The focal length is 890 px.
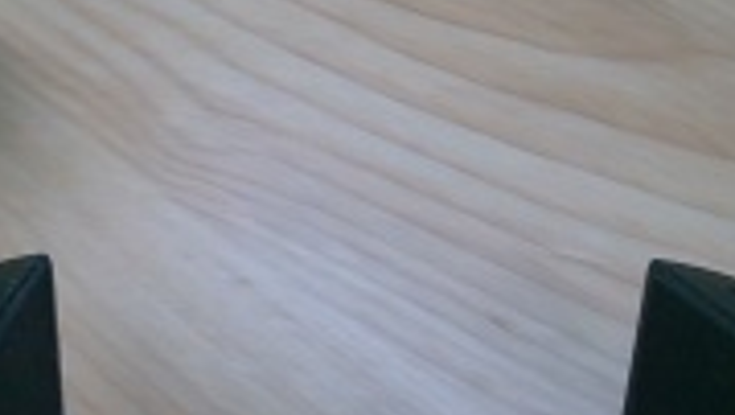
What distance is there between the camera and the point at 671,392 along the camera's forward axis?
9.5cm

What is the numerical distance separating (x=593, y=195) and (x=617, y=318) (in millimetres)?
23

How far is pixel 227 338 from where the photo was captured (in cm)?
13.3

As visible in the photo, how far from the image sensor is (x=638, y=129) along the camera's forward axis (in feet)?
0.523

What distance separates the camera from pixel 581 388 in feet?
0.433

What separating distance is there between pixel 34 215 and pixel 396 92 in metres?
0.066

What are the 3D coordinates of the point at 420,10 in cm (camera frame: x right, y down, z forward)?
(0.9, -3.7, 17.4)

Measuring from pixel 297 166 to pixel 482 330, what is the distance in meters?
0.042

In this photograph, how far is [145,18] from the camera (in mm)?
170

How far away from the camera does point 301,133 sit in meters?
0.156

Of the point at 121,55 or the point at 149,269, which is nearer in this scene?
the point at 149,269

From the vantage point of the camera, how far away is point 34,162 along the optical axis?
0.493 ft

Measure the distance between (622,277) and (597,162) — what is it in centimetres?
2.2

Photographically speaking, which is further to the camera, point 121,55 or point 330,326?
point 121,55

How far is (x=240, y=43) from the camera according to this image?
0.548 ft

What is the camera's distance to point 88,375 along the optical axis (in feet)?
0.422

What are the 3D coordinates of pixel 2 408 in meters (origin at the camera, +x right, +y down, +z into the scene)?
(-0.033, 0.018, 0.077)

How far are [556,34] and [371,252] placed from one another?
0.058 m

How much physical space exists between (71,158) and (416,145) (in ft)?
0.195

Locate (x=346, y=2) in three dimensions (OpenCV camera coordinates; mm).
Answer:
(-5, -39, 174)
